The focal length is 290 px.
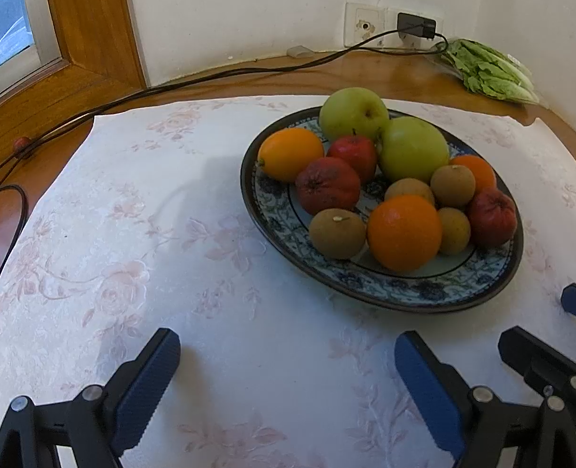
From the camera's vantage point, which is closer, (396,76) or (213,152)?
(213,152)

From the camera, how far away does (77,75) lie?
0.861ft

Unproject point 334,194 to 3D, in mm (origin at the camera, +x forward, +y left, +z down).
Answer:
(132, -21, -18)

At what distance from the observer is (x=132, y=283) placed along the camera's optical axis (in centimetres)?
13.3

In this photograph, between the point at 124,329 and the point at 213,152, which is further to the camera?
the point at 213,152

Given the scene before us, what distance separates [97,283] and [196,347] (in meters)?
0.070

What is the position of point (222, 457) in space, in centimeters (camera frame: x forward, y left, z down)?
(8.4, 2.5, 8.3)

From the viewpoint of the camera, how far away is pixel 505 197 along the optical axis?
0.123 m

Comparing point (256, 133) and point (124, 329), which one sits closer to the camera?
point (124, 329)

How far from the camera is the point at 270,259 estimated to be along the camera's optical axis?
143mm

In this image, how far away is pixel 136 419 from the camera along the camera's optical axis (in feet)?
0.214

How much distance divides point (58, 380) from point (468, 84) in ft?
1.864

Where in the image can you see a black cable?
(222, 74)

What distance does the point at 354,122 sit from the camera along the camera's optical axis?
16.4cm

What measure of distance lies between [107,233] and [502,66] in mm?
587

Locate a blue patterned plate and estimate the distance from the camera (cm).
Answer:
(393, 296), 11.6 cm

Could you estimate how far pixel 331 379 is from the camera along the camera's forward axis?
10.6 cm

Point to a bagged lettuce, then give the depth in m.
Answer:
[490, 71], 0.340 m

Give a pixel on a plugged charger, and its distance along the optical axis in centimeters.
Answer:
(415, 25), 38.5 centimeters

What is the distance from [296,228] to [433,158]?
0.085 m

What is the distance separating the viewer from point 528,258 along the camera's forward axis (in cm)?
14.4
